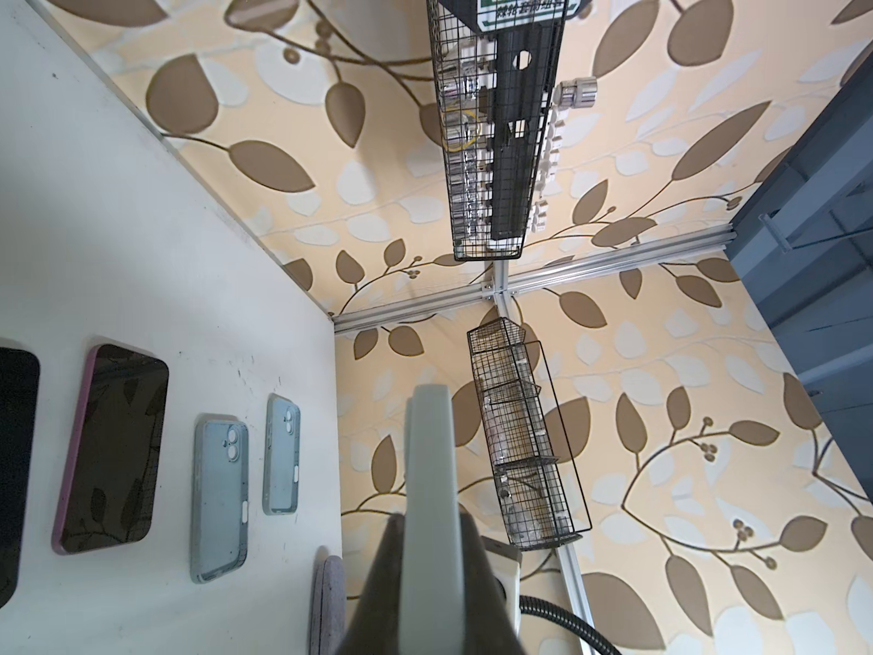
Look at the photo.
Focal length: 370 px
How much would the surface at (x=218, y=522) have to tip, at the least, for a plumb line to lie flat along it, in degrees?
around 89°

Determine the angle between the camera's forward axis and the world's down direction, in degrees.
around 85°

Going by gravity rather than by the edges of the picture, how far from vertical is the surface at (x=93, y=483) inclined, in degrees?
around 88°

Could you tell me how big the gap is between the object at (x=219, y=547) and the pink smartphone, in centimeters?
around 5.6 centimetres

